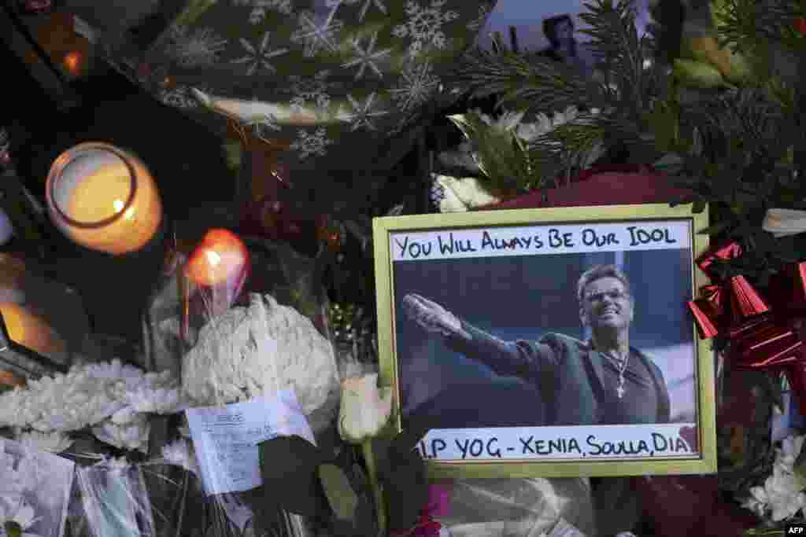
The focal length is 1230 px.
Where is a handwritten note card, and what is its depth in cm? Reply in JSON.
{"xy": [242, 438], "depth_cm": 93.9}
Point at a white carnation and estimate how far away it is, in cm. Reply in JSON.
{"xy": [263, 360], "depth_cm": 92.8}
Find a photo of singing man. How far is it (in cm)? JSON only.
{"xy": [557, 358], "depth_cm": 98.9}
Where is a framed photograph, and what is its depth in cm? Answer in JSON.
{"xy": [547, 339], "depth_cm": 99.0}
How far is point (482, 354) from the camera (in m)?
0.99
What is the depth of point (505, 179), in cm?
98.5
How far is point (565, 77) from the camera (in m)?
0.95
